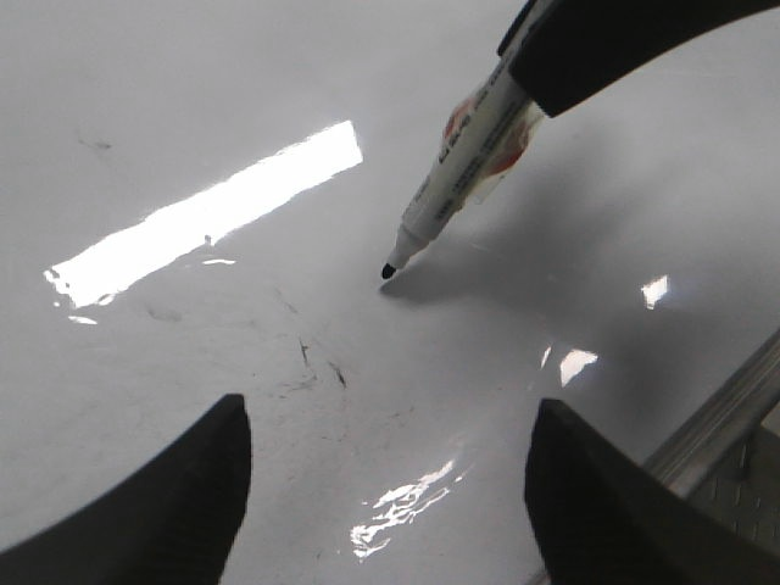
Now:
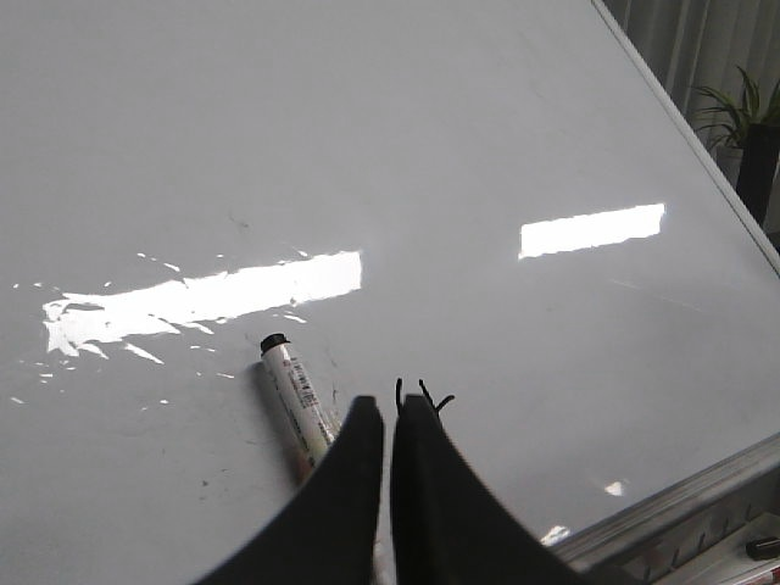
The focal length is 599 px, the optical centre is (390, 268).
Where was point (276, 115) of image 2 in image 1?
out of view
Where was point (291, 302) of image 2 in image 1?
[207, 241]
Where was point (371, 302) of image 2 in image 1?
[324, 206]
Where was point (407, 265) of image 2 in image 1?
[363, 136]
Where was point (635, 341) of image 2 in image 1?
[695, 148]
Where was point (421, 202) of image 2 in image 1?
[360, 39]
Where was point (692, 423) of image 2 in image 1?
out of view
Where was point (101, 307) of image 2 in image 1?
out of view
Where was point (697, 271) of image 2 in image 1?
[753, 28]
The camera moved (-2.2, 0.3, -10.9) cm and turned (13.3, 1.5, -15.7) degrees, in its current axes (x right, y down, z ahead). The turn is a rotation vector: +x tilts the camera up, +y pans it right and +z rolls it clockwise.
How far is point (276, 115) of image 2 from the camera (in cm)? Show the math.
Same point in image 1: out of view, so can't triangulate
Depth by eye ≈ 39.3 cm
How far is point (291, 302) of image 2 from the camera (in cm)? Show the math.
Same point in image 1: (207, 241)
Lens distortion: small
With the camera's turn undone = (207, 241) rotated by (-13.3, -1.5, 15.7) degrees = (184, 328)
Disparity in x = 184 − 291 = -107 px
Pixels from centre = 184 − 390 = -206 px
Depth = (focal length × move right − pixels from centre × move ahead) ÷ disparity = (599 × (-2.2) − (-206) × (-10.9)) ÷ (-107) = (-1317.8 − 2245.4) ÷ (-107) = -3563.2 ÷ (-107) = 33.3 cm
